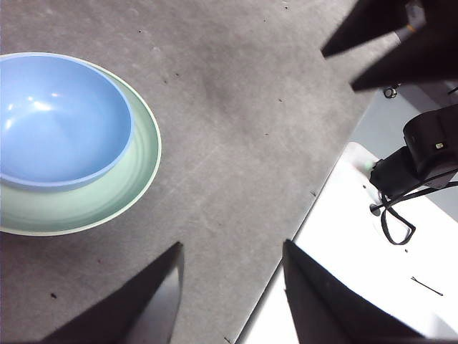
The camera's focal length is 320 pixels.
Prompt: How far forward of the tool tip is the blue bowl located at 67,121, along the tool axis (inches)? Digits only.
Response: 8.3

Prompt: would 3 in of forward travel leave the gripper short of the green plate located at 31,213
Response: yes

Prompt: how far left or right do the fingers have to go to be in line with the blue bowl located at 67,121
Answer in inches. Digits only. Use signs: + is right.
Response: -6.4

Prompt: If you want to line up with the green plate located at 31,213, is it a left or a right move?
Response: left

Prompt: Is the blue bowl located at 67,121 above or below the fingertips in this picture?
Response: above

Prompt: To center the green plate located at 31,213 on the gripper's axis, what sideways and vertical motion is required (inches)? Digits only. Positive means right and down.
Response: [-6.4, 2.0]

